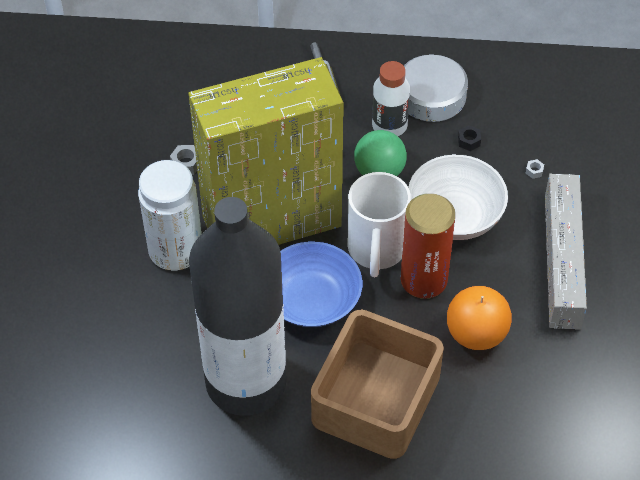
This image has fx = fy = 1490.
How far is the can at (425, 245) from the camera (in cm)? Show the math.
Physical span ≈ 5.1 cm
Endpoints: (403, 244), (451, 247)
Span in pixels = √((451 - 403)² + (247 - 244)²) = 48 px
Depth = focal length · physical span / span in pixels = 1490 · 5.1 / 48 = 158.3 cm
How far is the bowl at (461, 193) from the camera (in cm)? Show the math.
Physical span ≈ 10.6 cm
Endpoints: (428, 161), (494, 224)
Span in pixels = √((494 - 428)² + (224 - 161)²) = 91 px
Depth = focal length · physical span / span in pixels = 1490 · 10.6 / 91 = 173.6 cm
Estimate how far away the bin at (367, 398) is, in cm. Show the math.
Physical span ≈ 13.5 cm
Endpoints: (348, 441), (402, 325)
Span in pixels = √((402 - 348)² + (441 - 325)²) = 128 px
Depth = focal length · physical span / span in pixels = 1490 · 13.5 / 128 = 157.1 cm
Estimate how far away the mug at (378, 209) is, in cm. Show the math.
Physical span ≈ 11.8 cm
Endpoints: (372, 276), (382, 172)
Span in pixels = √((382 - 372)² + (276 - 172)²) = 104 px
Depth = focal length · physical span / span in pixels = 1490 · 11.8 / 104 = 169.1 cm
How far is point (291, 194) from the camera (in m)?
1.64
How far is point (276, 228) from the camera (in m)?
1.68
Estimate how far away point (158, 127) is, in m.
1.81
